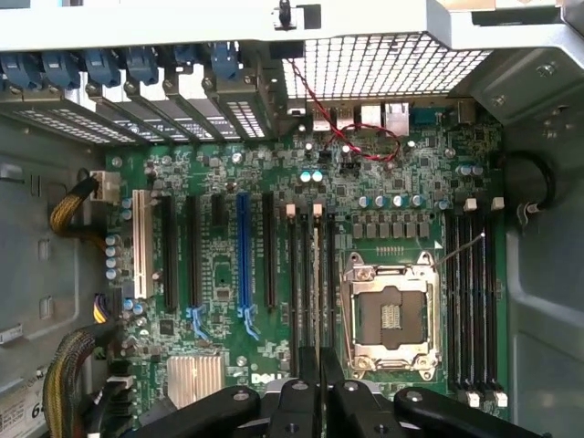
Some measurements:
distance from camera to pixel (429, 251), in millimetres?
288
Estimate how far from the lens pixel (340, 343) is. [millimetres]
289
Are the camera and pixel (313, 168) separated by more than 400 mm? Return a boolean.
false
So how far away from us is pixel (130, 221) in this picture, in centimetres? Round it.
30
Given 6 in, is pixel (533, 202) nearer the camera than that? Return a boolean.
false
